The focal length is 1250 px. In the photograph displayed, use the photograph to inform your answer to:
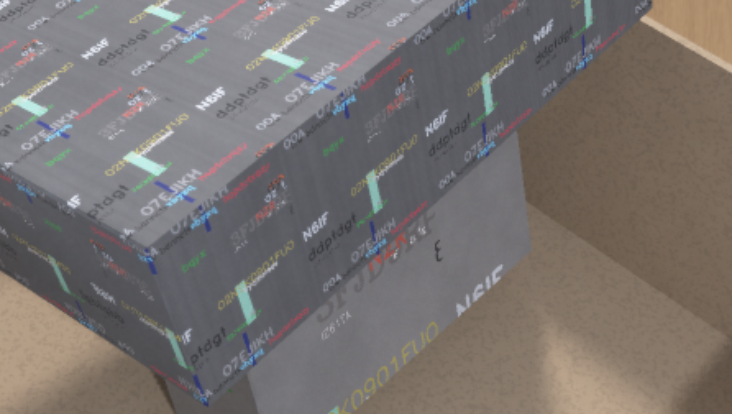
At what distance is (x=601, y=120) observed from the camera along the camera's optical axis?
521mm

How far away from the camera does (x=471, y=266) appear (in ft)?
1.63

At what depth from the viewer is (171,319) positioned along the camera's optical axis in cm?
31.1

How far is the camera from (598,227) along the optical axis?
554 millimetres

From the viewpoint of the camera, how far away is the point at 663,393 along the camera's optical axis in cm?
51.2

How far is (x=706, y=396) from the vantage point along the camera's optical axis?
0.51 meters

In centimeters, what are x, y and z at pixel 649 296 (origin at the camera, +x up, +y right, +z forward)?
(-3.9, 12.1, 54.6)

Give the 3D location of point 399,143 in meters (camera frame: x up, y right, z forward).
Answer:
(0.018, 0.009, 0.356)

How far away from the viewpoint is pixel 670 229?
52.7 centimetres

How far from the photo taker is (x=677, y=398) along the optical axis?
20.13 inches

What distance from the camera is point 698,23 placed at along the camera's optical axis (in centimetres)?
196.8

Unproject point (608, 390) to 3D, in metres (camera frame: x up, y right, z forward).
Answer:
(-0.074, 0.097, 0.509)
